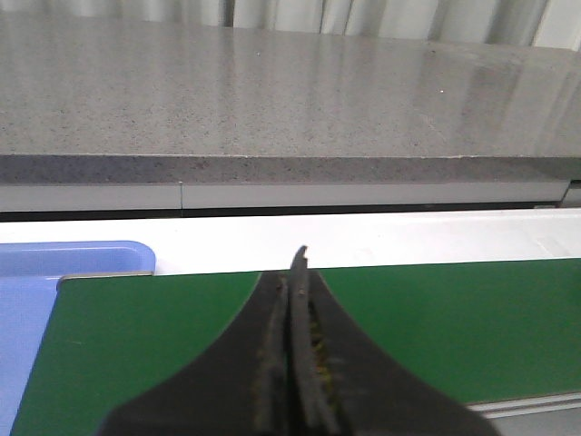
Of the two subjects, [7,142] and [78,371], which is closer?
[78,371]

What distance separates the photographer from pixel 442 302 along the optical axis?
1.367 ft

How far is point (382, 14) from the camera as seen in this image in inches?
45.73

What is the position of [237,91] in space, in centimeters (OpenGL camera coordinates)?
(-8.9, 17.7, -73.9)

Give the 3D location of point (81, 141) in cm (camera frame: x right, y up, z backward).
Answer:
(-25.3, 6.8, -54.0)

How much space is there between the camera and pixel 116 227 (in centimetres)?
56.2

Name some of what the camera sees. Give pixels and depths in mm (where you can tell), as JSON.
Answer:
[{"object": "green conveyor belt", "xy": [136, 336], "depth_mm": 351}, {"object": "blue tray", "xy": [54, 272]}]

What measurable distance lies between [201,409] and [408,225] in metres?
0.60

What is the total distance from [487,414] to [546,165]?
45.1 cm

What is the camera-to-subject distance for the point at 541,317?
40.8cm

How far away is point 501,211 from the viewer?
2.259 ft

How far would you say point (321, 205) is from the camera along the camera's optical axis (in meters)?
0.64

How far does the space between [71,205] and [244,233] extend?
0.719 ft

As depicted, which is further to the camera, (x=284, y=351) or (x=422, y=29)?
(x=422, y=29)

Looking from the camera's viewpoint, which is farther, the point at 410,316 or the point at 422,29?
the point at 422,29

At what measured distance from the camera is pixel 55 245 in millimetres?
474

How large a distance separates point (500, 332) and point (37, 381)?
0.37 meters

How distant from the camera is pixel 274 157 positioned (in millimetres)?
562
